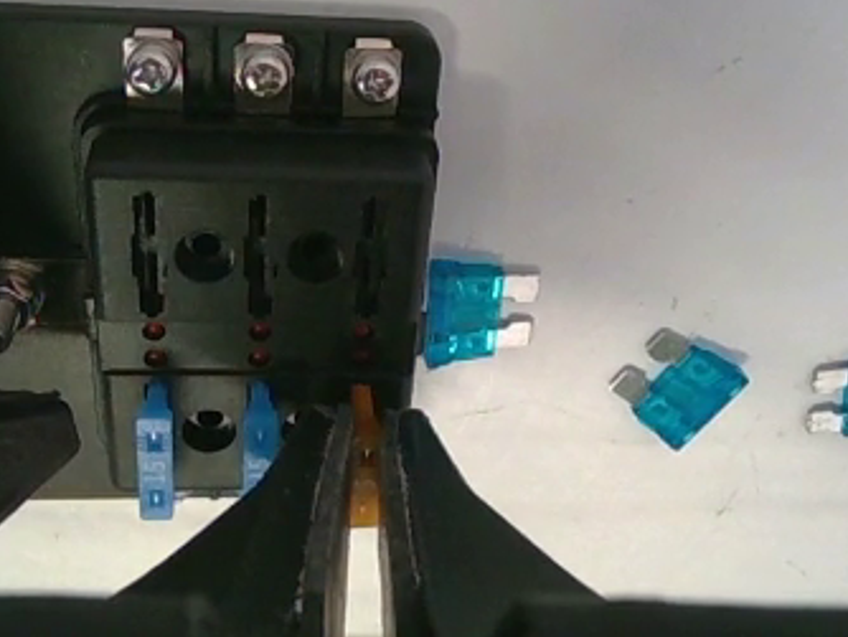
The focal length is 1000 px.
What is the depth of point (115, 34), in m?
0.132
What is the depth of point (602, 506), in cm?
19.4
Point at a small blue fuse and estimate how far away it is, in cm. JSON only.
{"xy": [468, 295], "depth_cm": 16.2}
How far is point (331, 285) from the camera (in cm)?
13.6
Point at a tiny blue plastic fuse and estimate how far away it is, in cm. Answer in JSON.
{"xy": [153, 430], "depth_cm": 13.8}
